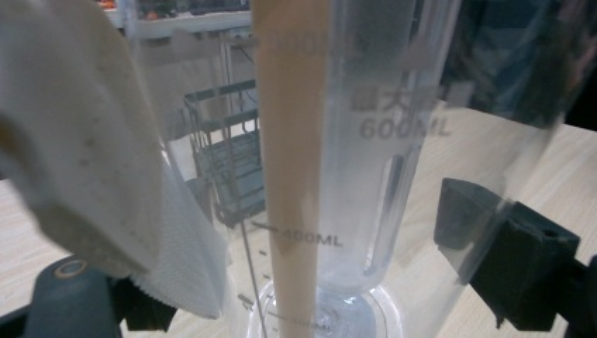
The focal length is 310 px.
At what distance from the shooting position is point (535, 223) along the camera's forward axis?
0.068 m

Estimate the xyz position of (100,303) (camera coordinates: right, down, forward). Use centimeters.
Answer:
(-3.5, 2.4, 5.3)

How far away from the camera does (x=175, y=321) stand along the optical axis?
7.73 inches

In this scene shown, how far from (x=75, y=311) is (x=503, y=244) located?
89 millimetres

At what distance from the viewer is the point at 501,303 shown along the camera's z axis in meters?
0.072

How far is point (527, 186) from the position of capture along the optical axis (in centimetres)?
32.2

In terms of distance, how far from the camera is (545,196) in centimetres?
30.7

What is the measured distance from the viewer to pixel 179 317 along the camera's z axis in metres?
0.198

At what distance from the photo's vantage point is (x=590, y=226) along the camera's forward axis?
264mm

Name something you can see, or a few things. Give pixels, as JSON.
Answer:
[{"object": "cup", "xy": [365, 162]}, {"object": "white paper sheet", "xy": [106, 175]}]

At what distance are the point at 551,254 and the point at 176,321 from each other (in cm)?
20.4

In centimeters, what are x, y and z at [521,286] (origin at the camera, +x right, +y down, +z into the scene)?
(5.0, 2.6, 6.7)

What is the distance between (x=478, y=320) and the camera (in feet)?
0.635
